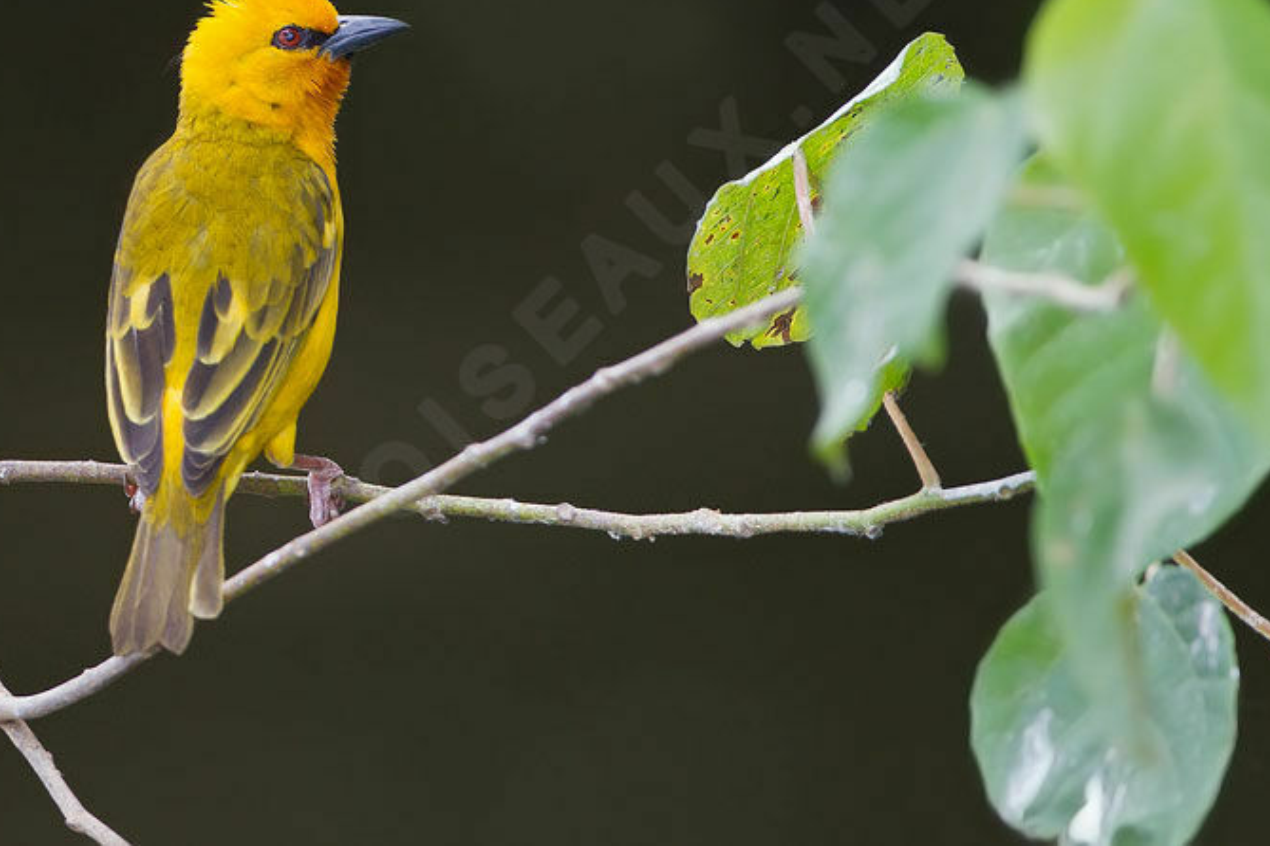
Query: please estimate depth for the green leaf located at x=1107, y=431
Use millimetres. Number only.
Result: 411
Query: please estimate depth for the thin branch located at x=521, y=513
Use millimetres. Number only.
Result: 638
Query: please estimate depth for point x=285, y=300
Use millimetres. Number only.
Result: 908
